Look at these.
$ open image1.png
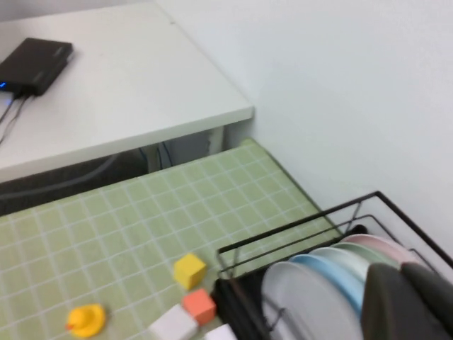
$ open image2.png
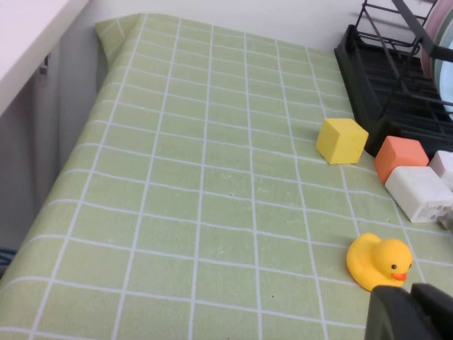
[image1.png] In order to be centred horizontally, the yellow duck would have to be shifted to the right.
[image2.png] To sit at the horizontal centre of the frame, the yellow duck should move left.
